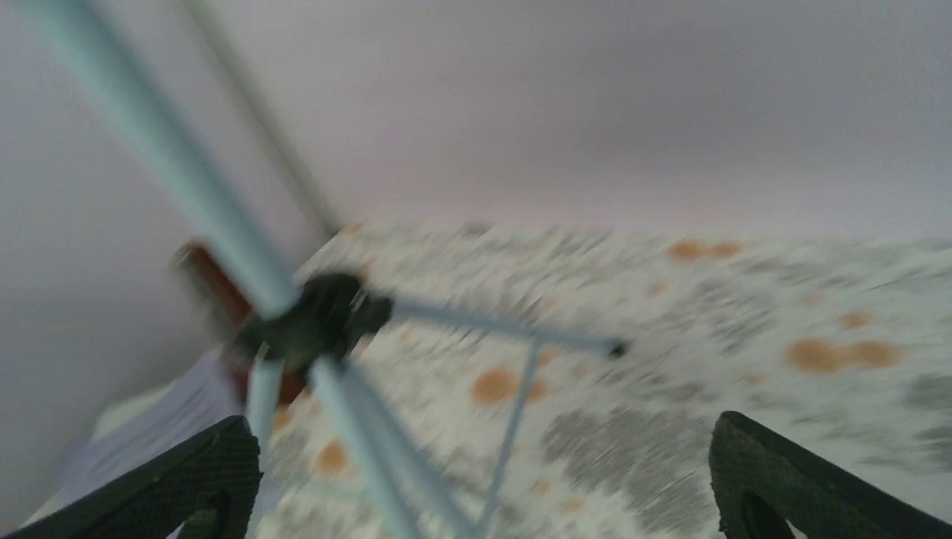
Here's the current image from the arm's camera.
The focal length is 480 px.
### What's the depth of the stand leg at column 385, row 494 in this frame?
approx. 18.9 cm

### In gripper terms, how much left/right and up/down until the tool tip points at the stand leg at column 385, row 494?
left 4.0 cm and down 8.8 cm

